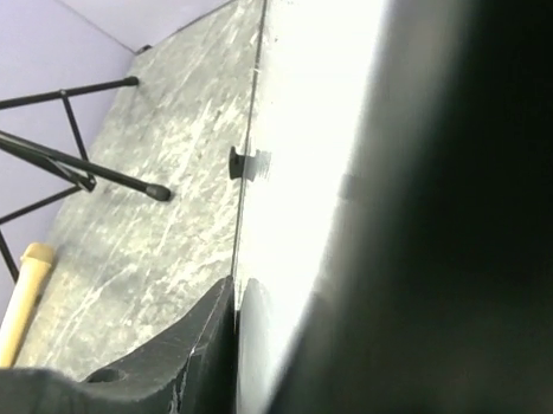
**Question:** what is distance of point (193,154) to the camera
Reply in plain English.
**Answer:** Point (193,154) sits about 54.7 cm away.

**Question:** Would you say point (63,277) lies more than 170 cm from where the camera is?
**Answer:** No.

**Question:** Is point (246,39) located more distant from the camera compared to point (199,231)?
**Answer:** Yes.

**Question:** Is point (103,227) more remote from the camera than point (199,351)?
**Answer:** Yes.

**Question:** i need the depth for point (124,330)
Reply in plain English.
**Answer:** 48.0 cm from the camera.

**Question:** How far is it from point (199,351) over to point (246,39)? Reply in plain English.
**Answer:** roughly 54.4 cm

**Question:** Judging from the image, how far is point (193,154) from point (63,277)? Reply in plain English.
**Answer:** My estimate is 33.2 cm.

